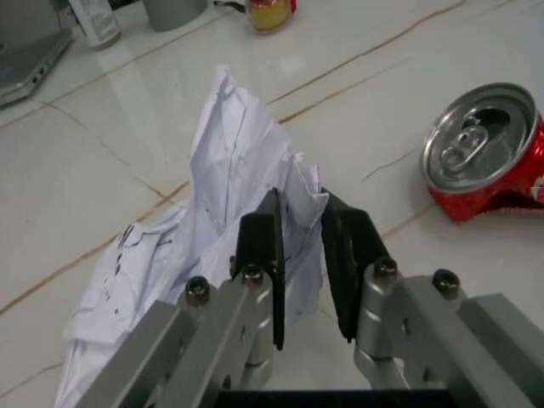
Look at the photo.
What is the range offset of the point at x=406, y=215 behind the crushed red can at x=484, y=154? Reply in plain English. About 1.2in further away.
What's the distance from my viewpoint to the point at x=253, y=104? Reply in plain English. The depth is 6.0in.
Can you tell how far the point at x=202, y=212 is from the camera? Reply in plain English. Around 6.1in.
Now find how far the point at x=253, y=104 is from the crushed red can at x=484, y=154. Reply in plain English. Close to 4.8in.
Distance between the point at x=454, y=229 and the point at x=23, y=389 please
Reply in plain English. It comes to 10.5in.
